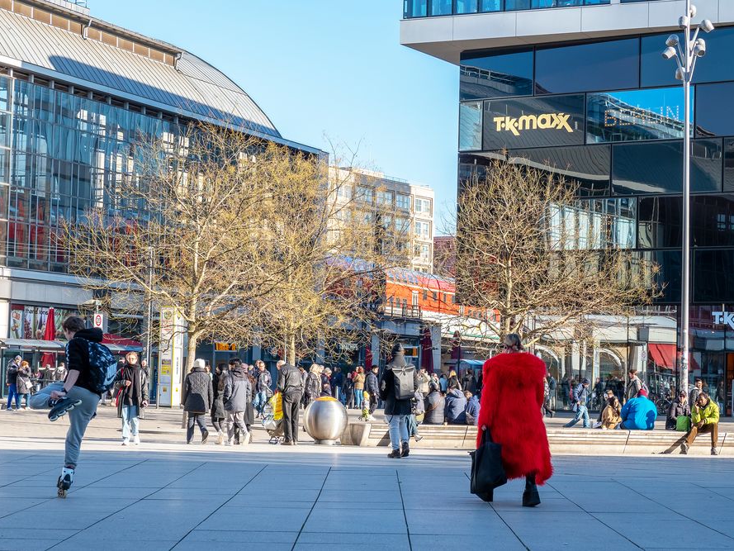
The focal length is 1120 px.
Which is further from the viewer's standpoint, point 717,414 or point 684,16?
point 684,16

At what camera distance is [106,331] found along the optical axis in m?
59.9

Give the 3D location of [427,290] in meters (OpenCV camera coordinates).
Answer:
(2.63, 0.65, 48.65)

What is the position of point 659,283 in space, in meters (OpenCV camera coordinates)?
(10.86, 0.31, 41.31)

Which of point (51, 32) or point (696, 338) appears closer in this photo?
point (696, 338)

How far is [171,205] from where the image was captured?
103 ft

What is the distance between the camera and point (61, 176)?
6355cm

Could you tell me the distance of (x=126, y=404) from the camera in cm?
1966

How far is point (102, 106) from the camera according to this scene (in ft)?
218

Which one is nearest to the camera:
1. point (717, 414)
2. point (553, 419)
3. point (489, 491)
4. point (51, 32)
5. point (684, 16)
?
point (489, 491)

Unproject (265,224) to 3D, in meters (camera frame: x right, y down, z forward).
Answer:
(-3.09, -1.56, 33.99)

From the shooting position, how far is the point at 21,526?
8.64 meters

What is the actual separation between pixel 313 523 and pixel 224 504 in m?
1.49

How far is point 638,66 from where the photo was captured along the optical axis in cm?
4225

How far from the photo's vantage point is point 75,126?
211ft

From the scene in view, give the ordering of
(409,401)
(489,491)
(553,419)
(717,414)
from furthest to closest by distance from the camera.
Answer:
1. (553,419)
2. (717,414)
3. (409,401)
4. (489,491)

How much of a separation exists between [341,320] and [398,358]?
19707 mm

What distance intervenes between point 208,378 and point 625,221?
2507 cm

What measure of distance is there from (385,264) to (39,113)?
32203mm

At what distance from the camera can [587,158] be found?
4263cm

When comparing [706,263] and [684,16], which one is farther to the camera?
[706,263]

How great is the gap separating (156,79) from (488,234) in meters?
43.0

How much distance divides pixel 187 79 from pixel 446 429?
208 ft
